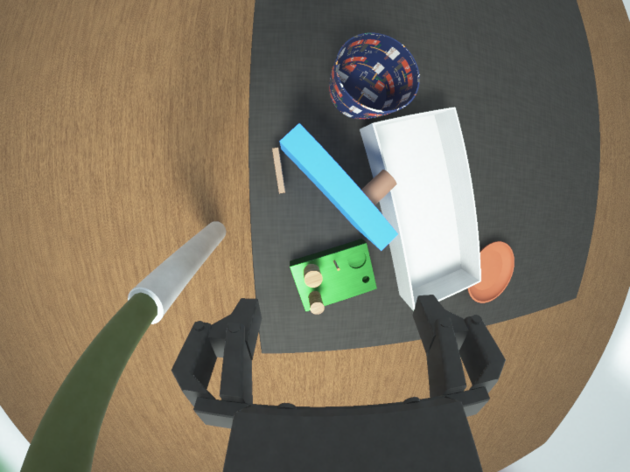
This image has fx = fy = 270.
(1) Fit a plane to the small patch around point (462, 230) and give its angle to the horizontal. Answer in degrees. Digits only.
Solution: 90
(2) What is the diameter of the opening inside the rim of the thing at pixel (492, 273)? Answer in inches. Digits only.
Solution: 6.0
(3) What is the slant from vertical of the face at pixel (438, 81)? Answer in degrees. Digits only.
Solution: 90
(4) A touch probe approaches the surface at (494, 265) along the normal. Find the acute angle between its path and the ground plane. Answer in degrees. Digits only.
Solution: 90
